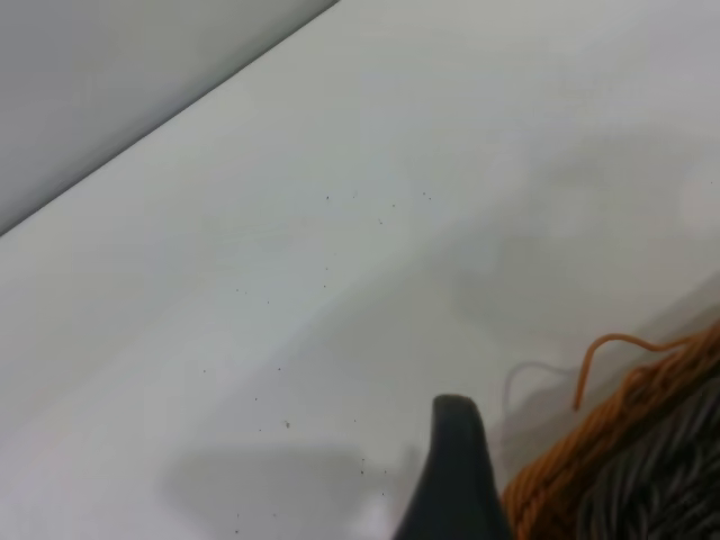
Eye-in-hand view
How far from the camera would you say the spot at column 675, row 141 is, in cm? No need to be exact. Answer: Approximately 39 cm.
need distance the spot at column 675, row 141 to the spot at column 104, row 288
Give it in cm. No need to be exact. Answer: It's about 33 cm.
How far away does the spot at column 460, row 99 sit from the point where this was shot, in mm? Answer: Approximately 412 mm.
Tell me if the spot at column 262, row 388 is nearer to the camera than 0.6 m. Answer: yes
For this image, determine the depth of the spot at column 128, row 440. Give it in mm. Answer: Roughly 349 mm.
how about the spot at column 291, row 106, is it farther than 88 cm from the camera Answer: no
